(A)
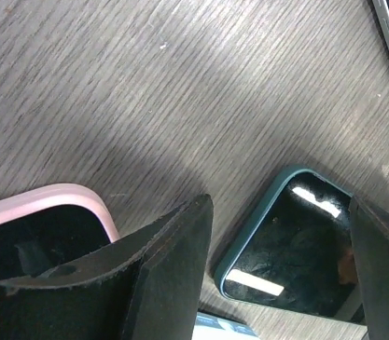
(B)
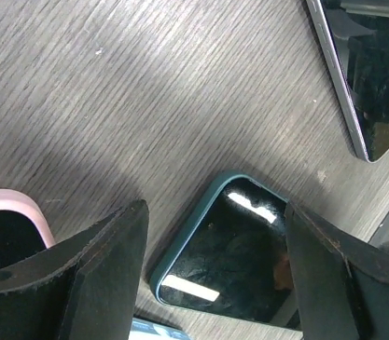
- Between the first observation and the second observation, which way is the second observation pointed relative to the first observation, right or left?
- right
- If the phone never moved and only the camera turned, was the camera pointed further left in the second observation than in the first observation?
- no
